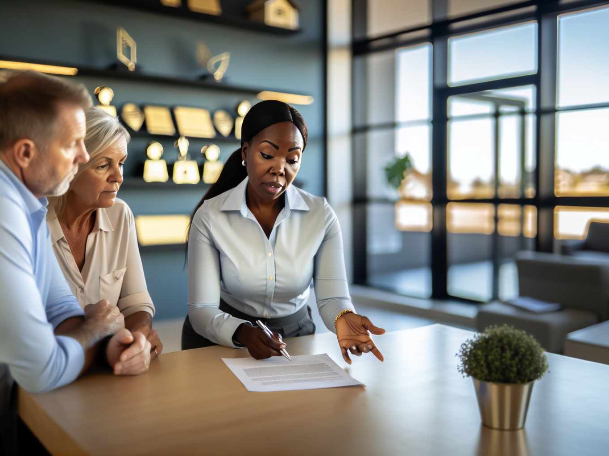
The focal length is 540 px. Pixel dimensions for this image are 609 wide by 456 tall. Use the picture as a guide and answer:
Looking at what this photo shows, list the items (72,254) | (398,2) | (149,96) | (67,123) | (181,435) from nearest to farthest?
(181,435), (67,123), (72,254), (149,96), (398,2)

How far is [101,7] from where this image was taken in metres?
4.46

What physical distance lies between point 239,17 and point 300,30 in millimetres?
649

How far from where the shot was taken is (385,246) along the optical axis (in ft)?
20.8

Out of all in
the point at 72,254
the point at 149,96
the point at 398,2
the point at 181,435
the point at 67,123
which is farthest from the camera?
the point at 398,2

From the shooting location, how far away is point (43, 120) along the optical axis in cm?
107

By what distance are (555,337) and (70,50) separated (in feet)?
13.6

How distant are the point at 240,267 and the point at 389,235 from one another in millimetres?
4604

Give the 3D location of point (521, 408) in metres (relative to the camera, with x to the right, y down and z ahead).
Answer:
(0.39, 0.32, 0.99)

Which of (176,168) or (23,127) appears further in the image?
(176,168)

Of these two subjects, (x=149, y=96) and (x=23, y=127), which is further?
(x=149, y=96)

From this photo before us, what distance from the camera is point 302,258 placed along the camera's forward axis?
6.11 feet

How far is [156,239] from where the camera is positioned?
4.77 m

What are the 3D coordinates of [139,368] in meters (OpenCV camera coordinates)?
(-0.38, 0.32, 1.23)

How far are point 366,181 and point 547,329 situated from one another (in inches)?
128

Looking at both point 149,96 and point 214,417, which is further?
point 149,96

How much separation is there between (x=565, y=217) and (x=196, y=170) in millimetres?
3278

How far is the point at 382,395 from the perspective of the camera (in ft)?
3.79

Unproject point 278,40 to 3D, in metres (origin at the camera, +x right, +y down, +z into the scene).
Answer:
(-0.28, -1.95, 5.61)

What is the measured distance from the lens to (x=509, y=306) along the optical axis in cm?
382

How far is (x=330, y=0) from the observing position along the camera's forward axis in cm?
601

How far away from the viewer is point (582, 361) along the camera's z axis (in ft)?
4.66

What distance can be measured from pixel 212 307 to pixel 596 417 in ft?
3.49
